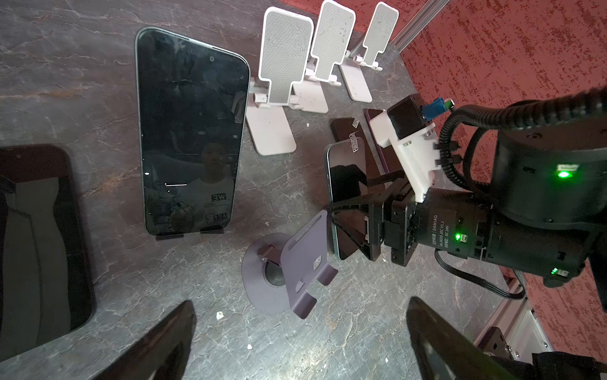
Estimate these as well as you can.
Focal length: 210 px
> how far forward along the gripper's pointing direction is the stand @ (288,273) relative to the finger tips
63 millimetres
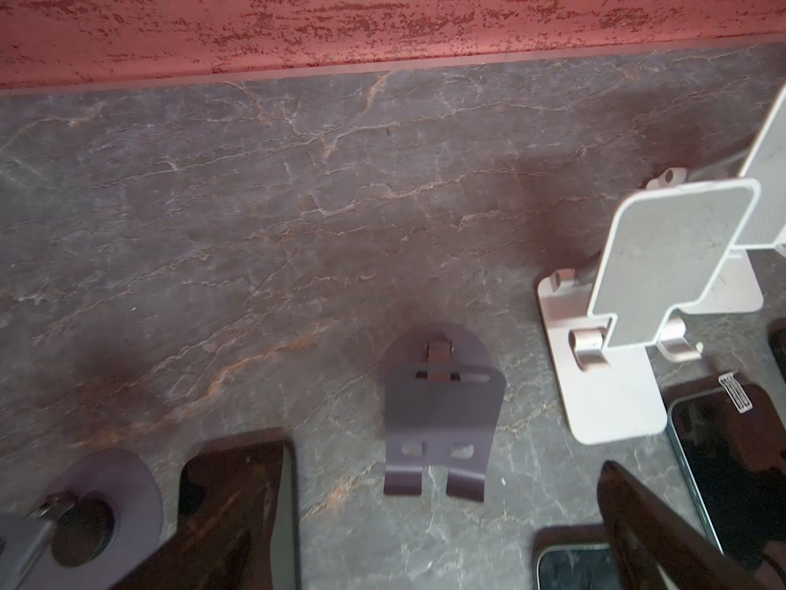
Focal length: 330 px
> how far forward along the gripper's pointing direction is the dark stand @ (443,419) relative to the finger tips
66 millimetres
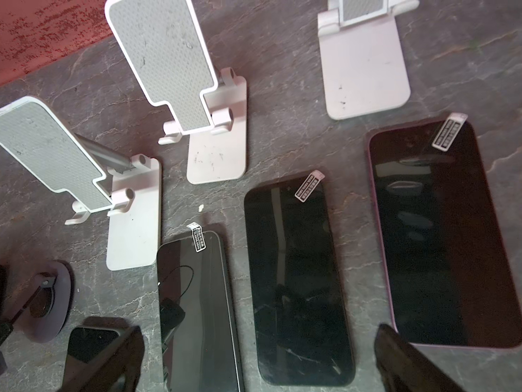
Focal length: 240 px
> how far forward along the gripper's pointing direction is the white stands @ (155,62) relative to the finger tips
147 millimetres
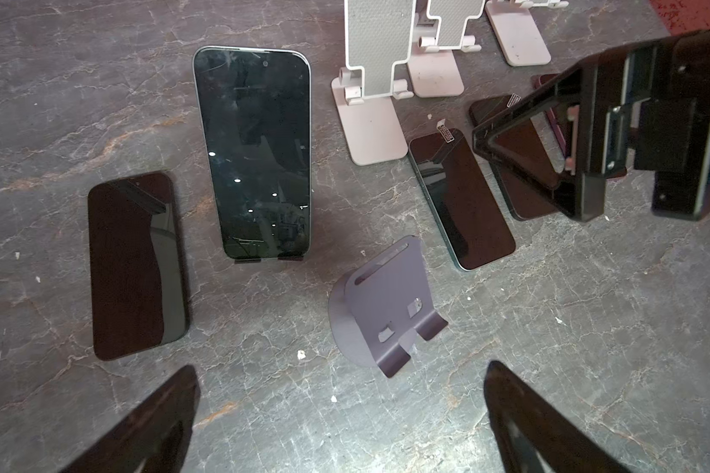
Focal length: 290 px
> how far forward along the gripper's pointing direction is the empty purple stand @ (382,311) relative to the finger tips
82 millimetres
